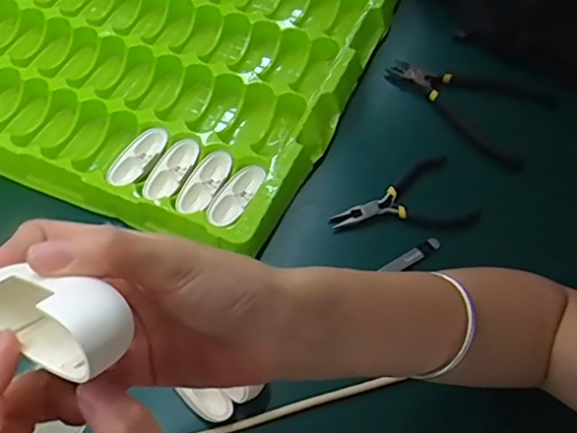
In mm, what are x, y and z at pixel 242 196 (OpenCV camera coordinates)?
(-36, -16, 460)

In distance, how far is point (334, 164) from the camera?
0.680 metres

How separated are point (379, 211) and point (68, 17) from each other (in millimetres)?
358

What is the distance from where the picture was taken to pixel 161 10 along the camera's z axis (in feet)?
1.928

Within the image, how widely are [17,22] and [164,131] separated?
22.6cm

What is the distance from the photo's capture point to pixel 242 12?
22.54 inches

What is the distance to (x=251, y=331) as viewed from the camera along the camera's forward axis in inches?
9.28

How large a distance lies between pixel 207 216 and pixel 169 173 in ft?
0.190

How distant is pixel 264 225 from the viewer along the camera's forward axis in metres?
0.445

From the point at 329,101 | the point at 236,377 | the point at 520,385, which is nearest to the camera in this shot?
the point at 236,377

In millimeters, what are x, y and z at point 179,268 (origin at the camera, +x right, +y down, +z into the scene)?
(-40, 19, 214)

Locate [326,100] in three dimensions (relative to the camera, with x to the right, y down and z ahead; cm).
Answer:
(3.3, -10.1, 51.1)

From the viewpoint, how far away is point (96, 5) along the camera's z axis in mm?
622

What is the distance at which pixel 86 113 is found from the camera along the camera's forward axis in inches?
20.41

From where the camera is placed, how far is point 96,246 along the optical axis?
0.196 m

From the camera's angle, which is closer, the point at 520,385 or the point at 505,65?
the point at 520,385

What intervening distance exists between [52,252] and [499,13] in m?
0.541

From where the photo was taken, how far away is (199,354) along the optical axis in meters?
0.245

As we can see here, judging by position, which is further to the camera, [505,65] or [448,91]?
[505,65]

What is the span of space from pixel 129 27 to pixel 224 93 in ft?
0.473

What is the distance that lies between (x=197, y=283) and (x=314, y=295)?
0.180ft

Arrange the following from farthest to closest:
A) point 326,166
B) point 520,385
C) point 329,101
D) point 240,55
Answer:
1. point 326,166
2. point 240,55
3. point 329,101
4. point 520,385

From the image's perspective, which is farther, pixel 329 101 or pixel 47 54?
pixel 47 54
